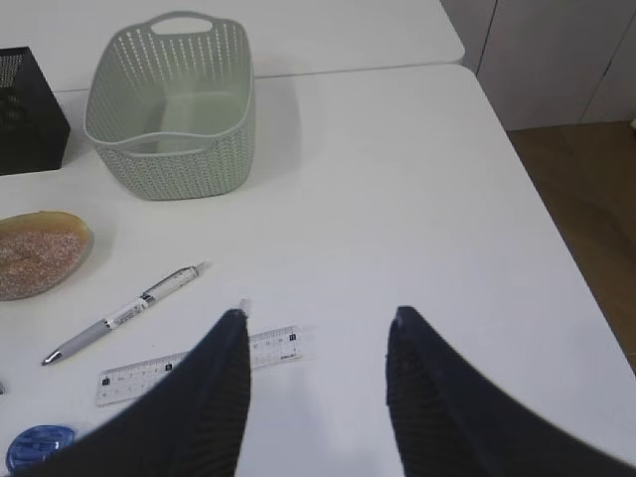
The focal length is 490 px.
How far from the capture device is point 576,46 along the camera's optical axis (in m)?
1.37

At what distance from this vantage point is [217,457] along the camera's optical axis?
0.282ft

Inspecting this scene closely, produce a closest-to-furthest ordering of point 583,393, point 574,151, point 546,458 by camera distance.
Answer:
point 546,458, point 583,393, point 574,151

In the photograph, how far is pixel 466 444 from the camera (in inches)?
2.60

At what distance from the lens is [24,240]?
1.316 feet

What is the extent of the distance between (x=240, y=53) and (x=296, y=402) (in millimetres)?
399

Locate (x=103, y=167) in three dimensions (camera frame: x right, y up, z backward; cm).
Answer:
(-23.6, 5.7, -53.7)

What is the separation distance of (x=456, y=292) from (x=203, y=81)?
1.299 feet

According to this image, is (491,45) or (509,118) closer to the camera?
(491,45)

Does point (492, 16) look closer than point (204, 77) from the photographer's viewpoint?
No

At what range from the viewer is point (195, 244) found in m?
0.47

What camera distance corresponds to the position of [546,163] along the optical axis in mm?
1511

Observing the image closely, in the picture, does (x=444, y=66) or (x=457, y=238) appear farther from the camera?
(x=444, y=66)

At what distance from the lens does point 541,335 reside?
40.4 centimetres

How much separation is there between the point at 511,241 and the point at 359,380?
20.2cm

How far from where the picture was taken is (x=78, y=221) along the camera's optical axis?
435 mm

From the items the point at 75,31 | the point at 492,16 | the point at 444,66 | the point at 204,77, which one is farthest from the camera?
the point at 492,16

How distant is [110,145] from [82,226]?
0.256ft

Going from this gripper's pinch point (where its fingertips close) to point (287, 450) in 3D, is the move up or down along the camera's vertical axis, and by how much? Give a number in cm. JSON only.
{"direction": "down", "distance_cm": 13.9}

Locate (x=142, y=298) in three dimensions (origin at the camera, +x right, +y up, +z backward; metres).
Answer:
(-0.152, -0.067, -0.419)

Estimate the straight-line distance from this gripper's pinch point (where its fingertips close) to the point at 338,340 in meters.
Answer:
0.29

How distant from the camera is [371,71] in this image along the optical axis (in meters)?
0.65

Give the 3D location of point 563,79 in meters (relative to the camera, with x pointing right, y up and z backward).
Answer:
(0.728, 0.417, -1.467)

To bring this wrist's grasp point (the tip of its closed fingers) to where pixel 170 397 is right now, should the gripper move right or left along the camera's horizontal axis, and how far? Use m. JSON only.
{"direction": "left", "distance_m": 0.023}

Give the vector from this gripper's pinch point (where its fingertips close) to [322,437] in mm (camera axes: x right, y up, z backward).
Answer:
(3, -132, -233)

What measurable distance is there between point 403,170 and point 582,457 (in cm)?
47.6

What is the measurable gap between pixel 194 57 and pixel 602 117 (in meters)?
1.49
